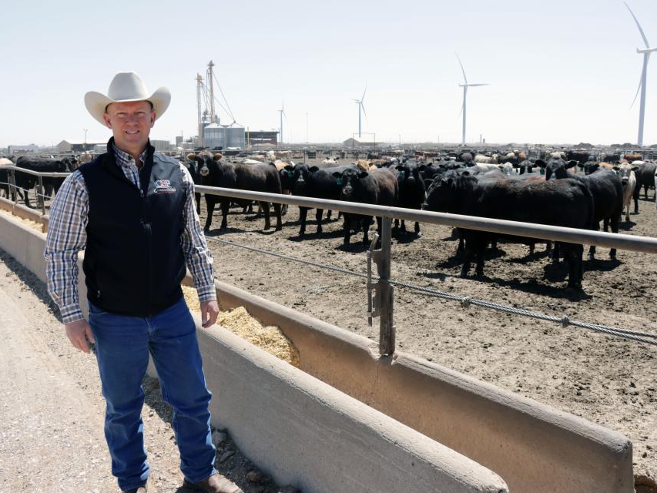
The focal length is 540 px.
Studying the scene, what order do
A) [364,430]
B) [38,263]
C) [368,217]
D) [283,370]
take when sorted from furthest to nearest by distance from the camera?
[368,217], [38,263], [283,370], [364,430]

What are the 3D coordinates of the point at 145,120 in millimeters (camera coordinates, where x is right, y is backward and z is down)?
(-908, -2696, -624)

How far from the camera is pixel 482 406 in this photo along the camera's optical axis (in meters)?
2.92

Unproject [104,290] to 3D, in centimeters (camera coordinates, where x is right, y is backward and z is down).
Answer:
(-105, -256, 20)

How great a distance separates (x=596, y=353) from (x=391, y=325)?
3.42 m

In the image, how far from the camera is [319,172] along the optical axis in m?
15.8

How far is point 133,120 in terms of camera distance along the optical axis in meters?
2.66

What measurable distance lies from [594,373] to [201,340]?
369 cm

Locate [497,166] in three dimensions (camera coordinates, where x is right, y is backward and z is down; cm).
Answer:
(587, -1881, -276)

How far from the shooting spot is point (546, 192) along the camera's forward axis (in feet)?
30.3

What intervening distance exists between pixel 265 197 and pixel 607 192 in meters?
9.21

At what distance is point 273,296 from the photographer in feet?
26.4

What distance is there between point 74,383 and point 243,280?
4.62 m

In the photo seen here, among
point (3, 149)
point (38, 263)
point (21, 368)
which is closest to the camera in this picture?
point (21, 368)

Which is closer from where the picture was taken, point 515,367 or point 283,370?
point 283,370

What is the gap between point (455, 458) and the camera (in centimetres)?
203

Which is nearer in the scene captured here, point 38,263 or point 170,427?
point 170,427

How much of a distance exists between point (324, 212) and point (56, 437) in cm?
1517

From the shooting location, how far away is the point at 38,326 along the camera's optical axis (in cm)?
595

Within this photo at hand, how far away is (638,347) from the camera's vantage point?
587cm

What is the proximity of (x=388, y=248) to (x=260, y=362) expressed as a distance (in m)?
0.99

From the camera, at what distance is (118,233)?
8.22 feet

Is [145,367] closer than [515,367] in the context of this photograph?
Yes
